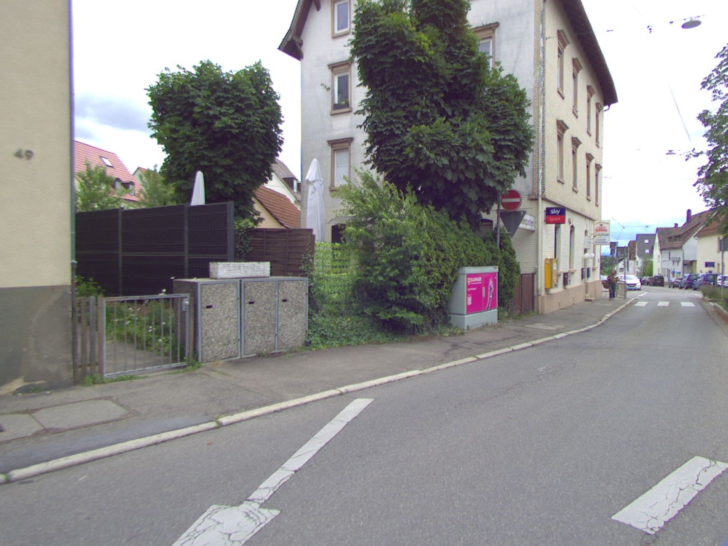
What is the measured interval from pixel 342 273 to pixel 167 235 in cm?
382

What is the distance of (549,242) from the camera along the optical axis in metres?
17.1

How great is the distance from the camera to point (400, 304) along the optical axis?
10.5m

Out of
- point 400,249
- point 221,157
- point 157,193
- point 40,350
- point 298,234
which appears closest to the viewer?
point 40,350

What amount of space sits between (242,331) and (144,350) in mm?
1761

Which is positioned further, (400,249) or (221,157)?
(221,157)

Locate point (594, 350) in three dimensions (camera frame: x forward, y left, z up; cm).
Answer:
(907, -438, -143)

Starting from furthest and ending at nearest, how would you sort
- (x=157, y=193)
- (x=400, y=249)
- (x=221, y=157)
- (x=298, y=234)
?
(x=157, y=193) → (x=221, y=157) → (x=400, y=249) → (x=298, y=234)

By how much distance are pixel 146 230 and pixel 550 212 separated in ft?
41.7

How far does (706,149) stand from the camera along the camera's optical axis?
17891mm

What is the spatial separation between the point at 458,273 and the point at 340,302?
3234 millimetres

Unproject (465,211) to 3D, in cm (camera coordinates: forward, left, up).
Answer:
(1348, -288, 166)

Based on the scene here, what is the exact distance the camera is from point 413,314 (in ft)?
32.8

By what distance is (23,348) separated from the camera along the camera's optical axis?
5.85 meters

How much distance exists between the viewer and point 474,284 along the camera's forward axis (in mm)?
11943

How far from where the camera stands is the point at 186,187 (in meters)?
18.7

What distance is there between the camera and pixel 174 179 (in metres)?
19.1

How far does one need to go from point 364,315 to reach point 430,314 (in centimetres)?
203

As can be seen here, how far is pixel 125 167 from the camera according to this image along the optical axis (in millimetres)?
57847

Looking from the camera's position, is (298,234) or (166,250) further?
(166,250)

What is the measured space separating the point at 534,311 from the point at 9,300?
14.4m

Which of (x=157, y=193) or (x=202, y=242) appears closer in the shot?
(x=202, y=242)

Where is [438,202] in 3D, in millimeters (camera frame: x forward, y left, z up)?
(13180, -2043, 1871)
